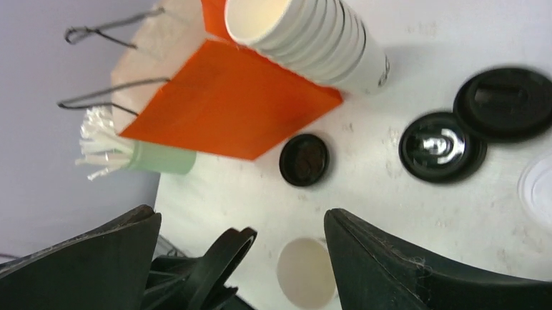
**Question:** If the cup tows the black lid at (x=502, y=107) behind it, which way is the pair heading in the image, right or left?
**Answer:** left

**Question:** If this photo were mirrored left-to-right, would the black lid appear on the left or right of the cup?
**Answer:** left

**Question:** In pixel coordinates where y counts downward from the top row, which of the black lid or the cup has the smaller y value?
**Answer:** the black lid

